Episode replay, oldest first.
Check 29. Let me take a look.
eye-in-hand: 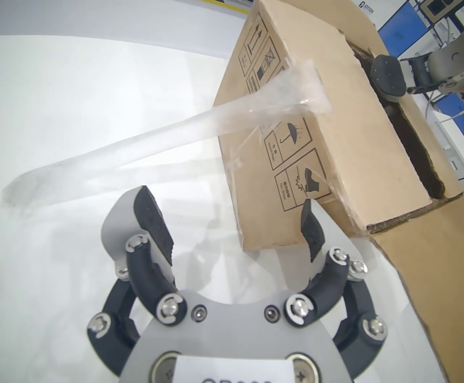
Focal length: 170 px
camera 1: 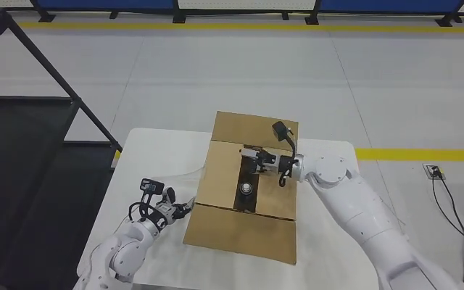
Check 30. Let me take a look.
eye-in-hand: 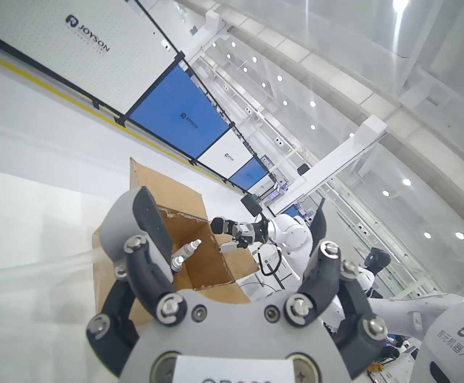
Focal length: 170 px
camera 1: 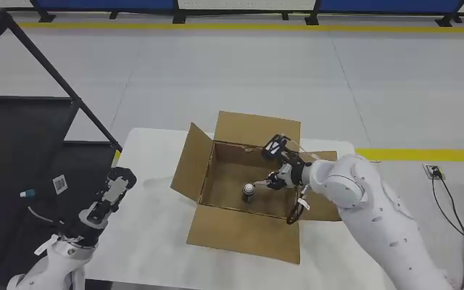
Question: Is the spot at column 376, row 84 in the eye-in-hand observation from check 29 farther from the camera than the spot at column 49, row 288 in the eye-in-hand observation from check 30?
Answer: no

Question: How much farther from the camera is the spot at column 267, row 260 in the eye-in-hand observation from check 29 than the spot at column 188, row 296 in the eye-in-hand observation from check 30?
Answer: 176 millimeters

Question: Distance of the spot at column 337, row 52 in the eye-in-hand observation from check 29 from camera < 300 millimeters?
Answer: yes

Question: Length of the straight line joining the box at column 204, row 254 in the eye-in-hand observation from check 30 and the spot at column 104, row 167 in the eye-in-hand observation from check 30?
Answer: approximately 1461 millimeters

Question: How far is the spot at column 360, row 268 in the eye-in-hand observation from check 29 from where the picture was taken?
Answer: approximately 80 millimeters

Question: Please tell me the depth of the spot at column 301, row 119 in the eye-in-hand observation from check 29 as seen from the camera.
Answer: approximately 129 millimeters

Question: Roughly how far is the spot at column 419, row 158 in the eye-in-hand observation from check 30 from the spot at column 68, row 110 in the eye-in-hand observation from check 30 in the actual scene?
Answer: approximately 8870 millimeters

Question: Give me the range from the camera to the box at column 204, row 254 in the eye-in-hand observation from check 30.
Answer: approximately 597 millimeters

